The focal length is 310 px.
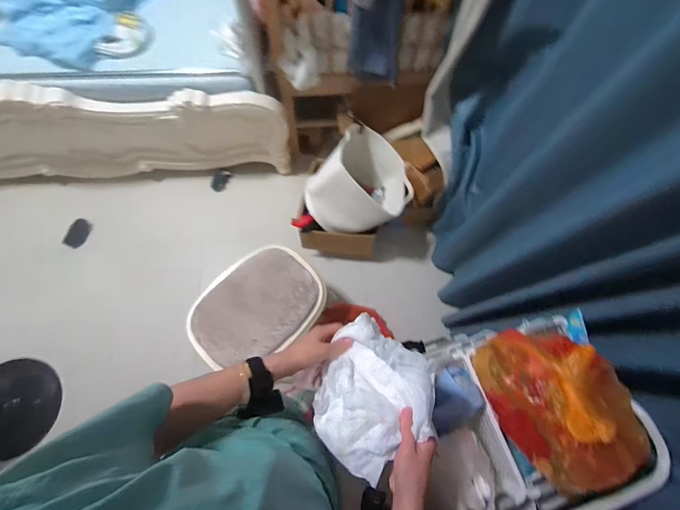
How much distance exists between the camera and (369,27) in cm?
109.3

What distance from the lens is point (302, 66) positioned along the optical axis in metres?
1.135

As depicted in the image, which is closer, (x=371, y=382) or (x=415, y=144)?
(x=371, y=382)

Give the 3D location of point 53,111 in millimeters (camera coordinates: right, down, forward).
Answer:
(-1085, -545, 1190)

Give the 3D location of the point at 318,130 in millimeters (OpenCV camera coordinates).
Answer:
(-110, -643, 1615)

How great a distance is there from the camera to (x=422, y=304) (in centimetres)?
140.0

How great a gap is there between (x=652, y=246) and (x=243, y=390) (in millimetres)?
716

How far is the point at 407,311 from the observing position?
1409mm

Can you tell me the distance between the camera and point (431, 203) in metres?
1.304

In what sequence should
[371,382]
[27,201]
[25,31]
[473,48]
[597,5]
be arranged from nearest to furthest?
[371,382] < [597,5] < [473,48] < [25,31] < [27,201]

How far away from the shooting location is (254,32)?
1069 mm

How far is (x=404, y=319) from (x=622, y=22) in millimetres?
1120

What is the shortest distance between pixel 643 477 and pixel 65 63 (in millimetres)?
1961

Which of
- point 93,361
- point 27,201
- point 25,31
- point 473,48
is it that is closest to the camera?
point 473,48

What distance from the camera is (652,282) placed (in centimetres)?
56.1

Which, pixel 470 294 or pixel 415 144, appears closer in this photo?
pixel 470 294

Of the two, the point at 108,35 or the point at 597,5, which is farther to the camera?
the point at 108,35

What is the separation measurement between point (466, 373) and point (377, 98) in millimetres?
1328

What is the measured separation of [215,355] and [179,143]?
1020 millimetres

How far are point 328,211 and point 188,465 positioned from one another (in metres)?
1.072

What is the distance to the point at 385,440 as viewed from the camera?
44.2 centimetres

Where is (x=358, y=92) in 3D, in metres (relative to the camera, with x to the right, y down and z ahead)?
(0.090, -0.780, 1.507)

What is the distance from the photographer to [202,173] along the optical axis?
1.578 metres
